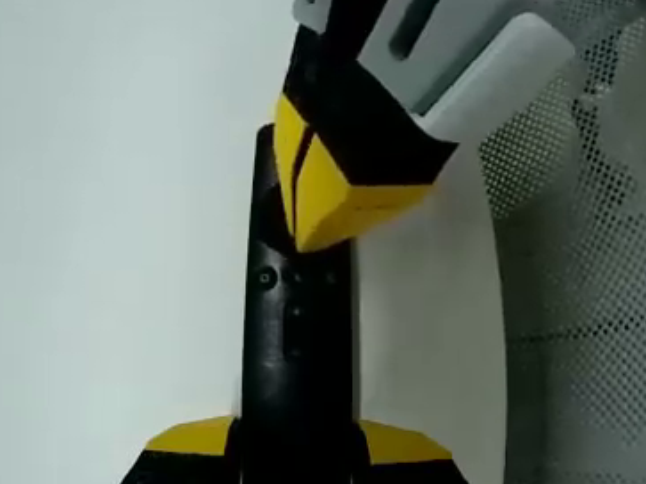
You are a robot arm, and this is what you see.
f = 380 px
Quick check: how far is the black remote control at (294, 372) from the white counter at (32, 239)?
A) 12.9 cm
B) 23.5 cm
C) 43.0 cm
A
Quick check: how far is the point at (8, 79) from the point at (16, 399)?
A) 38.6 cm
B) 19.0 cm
B
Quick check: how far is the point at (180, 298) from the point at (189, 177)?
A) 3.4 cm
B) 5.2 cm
B
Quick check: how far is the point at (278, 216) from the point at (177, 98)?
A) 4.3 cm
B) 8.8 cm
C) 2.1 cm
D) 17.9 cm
B
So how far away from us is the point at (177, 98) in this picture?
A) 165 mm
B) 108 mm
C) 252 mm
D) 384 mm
A
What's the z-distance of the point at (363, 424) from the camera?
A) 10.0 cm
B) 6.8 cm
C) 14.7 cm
A
